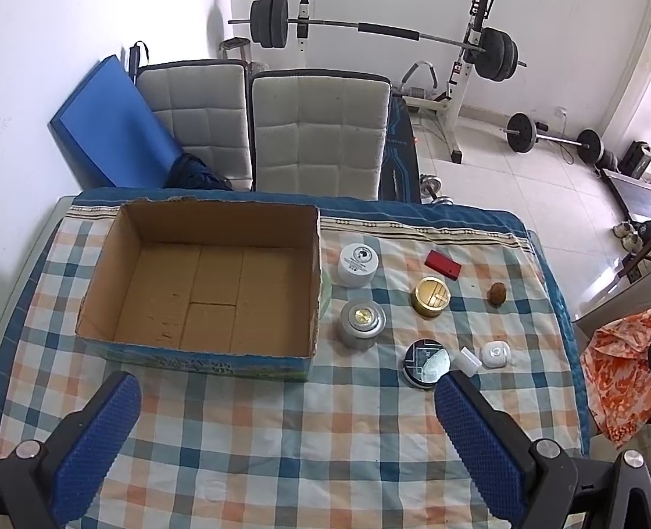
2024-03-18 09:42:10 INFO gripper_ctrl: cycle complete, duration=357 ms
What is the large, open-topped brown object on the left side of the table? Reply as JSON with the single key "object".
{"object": "cardboard box"}
Tell me the distance from the viewpoint to the checked tablecloth at [261, 454].
438 millimetres.
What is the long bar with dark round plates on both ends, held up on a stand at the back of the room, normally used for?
Weightlifting
Judging from the image, how far is the spot at pixel [521, 403] from the checked tablecloth at [261, 454]?
Estimated: 426 millimetres.
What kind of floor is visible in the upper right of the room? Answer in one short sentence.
The floor is covered with pale, shiny tiles.
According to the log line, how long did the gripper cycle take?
357 ms
